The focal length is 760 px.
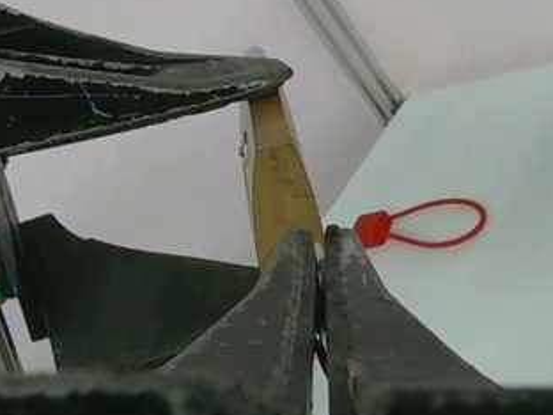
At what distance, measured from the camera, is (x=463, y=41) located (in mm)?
825

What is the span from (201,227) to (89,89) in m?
0.626

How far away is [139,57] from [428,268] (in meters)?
0.465

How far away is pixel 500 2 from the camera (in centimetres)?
76.2

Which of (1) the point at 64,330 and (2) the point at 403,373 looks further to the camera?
(1) the point at 64,330

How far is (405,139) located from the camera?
837mm

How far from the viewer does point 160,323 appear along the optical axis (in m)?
0.226

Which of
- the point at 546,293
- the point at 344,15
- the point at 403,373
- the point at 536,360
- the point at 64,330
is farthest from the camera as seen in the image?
the point at 344,15

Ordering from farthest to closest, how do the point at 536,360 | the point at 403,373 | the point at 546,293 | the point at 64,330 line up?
the point at 546,293
the point at 536,360
the point at 64,330
the point at 403,373

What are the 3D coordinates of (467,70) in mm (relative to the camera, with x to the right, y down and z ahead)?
(218, -157, 850)

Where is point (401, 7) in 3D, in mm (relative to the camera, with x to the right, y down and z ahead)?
(142, -226, 844)

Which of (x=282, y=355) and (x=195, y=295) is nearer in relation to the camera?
(x=282, y=355)

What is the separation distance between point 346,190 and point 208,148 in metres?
0.157

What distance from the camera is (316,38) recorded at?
35.94 inches

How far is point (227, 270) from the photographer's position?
9.48 inches

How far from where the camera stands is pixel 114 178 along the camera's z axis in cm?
74.6

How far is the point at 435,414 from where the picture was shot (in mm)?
35

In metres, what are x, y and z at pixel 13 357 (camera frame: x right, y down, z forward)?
(-0.070, 0.040, 0.212)

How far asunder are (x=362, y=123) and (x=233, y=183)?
0.695ft

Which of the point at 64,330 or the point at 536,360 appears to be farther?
the point at 536,360

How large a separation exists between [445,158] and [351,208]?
0.112 metres

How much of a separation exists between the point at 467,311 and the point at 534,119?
23.7cm

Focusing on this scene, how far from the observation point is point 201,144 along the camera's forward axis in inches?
31.79
